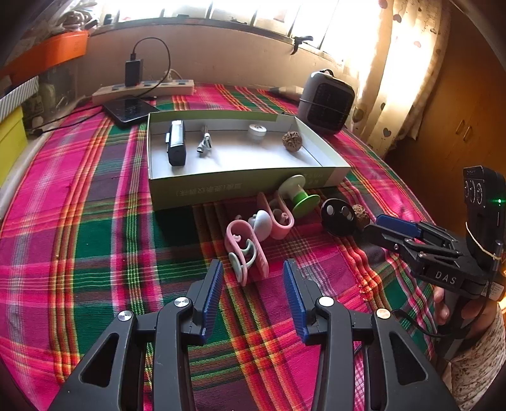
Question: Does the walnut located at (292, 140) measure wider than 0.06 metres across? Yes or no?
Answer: no

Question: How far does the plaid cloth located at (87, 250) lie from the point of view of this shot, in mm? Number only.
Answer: 115

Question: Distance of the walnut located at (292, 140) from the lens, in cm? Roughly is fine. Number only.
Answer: 27

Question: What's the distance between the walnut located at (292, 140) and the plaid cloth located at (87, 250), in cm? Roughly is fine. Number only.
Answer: 28

